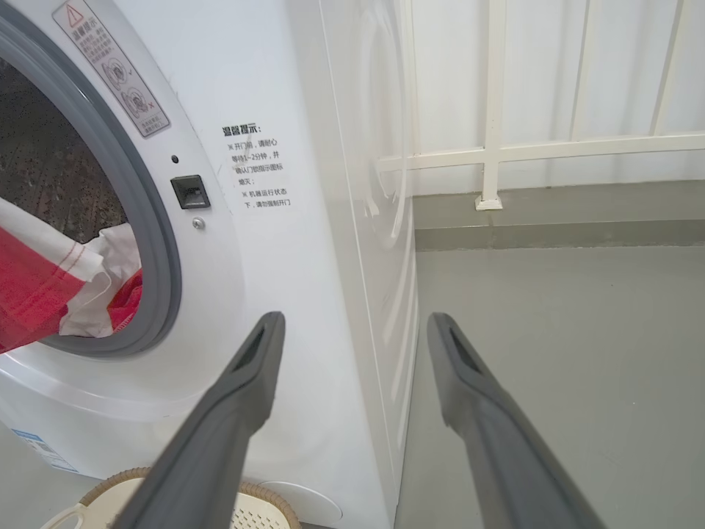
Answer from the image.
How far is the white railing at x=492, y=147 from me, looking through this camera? 107.9 cm
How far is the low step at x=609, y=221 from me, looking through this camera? 96.2 cm
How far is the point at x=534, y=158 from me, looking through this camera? 107.6 cm
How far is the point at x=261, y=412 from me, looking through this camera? 8.4 cm
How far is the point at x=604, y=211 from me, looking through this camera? 101.3 cm
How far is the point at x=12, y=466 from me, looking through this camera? 62.7 cm
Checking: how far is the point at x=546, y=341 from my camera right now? 71.9 cm
